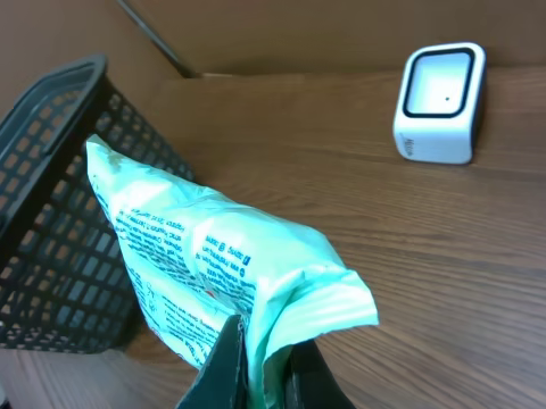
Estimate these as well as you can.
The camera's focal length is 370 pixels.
Prompt: So how long's the white barcode scanner at <444, 75> in inches? Answer in JSON.
Response: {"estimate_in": 5.4}

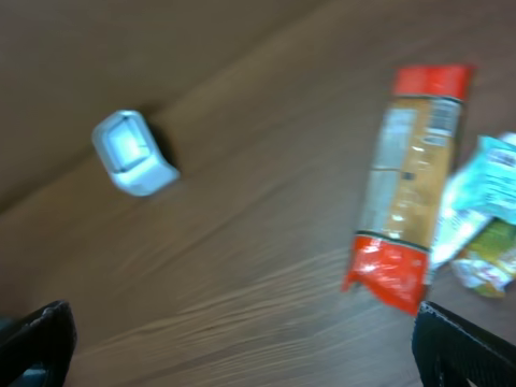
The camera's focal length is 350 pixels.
Prompt: So how long's the packet at <415, 145> in inches? Answer in JSON.
Response: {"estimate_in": 11.3}

